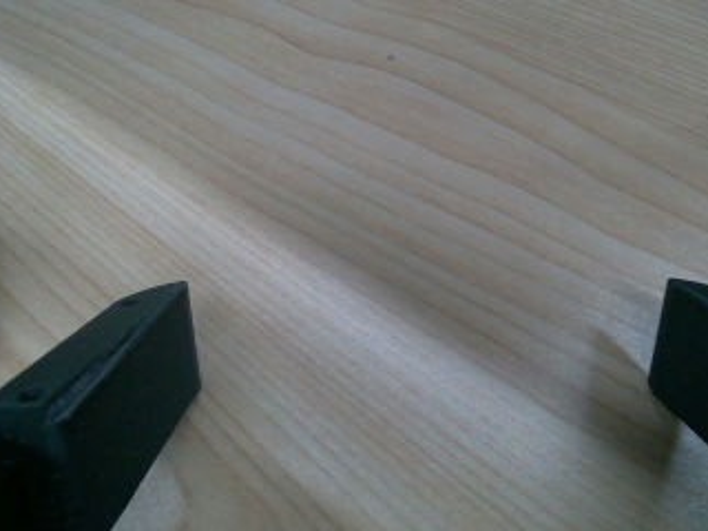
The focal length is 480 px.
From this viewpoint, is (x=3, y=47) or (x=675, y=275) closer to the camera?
(x=675, y=275)

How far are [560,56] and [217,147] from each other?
0.303 feet

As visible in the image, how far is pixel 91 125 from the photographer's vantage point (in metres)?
0.12

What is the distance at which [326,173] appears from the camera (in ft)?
0.36

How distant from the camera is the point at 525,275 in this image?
0.10 m

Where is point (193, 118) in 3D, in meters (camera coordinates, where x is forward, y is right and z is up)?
(0.119, -0.039, 0.036)

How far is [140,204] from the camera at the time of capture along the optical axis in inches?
4.25

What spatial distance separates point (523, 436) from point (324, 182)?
0.07 meters

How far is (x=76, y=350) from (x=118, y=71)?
0.10m

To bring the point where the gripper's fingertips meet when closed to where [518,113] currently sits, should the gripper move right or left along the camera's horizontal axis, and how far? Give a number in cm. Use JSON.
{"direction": "right", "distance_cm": 2.6}

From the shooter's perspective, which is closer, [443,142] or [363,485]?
[363,485]

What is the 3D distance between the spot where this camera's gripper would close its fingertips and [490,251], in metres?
0.02

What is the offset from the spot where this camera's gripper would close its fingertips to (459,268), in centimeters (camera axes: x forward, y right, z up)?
(-1.4, 0.7, 0.6)

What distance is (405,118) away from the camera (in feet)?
0.38

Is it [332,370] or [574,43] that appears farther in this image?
[574,43]

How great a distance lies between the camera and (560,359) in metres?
0.09

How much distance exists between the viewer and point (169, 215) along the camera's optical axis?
0.11m

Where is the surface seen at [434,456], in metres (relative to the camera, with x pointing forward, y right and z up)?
(0.081, 0.014, -0.033)

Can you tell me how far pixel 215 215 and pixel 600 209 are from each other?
0.276ft

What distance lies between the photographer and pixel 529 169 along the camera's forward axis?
0.11 meters

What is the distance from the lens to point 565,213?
0.10 m

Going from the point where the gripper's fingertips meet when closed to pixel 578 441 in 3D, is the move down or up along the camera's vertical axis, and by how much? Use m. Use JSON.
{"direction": "down", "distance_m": 0.024}

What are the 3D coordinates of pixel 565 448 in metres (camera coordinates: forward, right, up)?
(0.081, 0.036, -0.031)

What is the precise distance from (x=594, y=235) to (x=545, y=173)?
0.060 feet

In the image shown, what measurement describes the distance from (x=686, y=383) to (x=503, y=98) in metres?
0.08
